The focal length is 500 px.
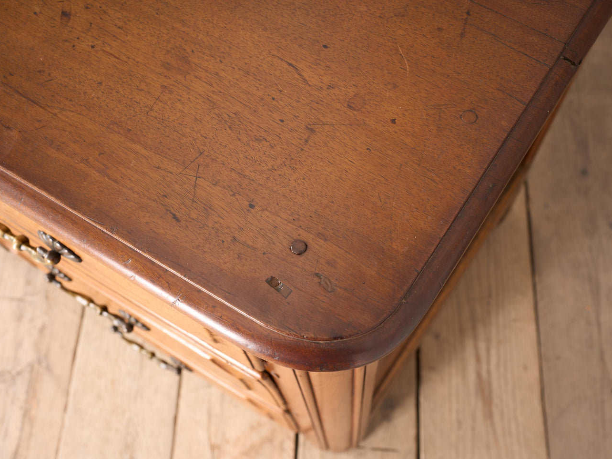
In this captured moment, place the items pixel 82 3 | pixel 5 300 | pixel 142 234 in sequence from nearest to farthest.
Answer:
pixel 142 234 → pixel 82 3 → pixel 5 300

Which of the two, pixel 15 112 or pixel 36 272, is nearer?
pixel 15 112

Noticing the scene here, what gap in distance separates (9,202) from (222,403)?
67 cm

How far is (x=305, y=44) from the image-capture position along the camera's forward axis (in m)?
0.48

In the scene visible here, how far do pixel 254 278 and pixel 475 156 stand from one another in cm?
22

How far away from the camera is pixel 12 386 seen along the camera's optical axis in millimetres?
1013

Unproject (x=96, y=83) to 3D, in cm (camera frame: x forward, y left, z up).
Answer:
(47, 20, 14)

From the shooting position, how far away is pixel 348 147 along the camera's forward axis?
0.43 meters

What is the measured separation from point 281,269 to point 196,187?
0.34 feet

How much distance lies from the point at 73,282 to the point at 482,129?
635 millimetres

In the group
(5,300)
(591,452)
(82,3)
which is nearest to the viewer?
(82,3)

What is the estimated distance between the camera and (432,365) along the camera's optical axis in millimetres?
981

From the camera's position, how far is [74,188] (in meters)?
0.42

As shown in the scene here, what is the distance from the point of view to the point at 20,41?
489 millimetres

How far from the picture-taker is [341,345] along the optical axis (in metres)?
0.36

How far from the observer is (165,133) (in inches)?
17.6

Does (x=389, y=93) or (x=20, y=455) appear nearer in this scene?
(x=389, y=93)

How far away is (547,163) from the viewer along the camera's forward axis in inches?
44.2

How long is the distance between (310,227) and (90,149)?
205mm

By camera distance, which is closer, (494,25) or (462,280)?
(494,25)

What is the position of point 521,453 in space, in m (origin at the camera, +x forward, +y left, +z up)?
(0.91, -0.40, -0.42)

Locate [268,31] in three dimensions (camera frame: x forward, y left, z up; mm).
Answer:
(489, 37, 194)

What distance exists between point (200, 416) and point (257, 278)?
0.69m
